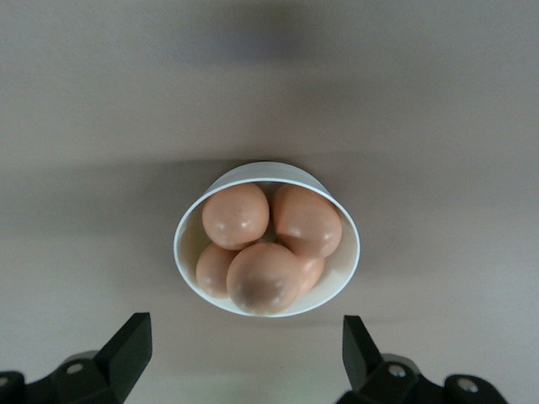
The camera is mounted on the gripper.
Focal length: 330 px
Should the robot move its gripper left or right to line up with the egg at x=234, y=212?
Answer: Left
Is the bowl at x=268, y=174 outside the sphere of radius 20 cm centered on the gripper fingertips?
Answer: No
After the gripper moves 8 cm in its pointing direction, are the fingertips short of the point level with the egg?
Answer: No
